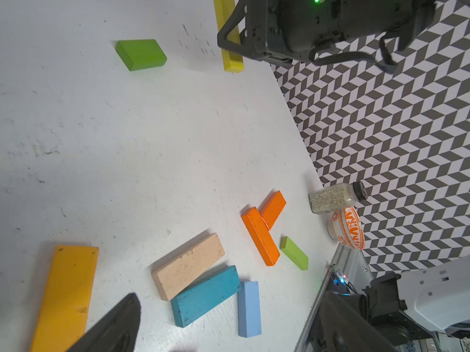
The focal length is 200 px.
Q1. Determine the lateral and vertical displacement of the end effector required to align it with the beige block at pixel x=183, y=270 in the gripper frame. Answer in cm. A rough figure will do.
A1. left by 4 centimeters, then down by 10 centimeters

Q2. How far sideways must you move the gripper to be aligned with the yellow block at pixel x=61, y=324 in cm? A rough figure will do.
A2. left by 11 centimeters

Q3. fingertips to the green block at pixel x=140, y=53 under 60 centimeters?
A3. yes

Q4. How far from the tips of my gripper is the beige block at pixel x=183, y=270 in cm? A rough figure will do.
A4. approx. 14 centimeters

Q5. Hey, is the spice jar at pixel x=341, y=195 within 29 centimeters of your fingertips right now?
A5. no

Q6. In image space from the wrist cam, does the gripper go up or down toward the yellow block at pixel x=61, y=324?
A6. down

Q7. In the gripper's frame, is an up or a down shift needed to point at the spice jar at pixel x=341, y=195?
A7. down

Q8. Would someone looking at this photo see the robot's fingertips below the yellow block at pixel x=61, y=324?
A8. no

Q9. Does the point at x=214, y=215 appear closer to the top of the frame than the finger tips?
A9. yes

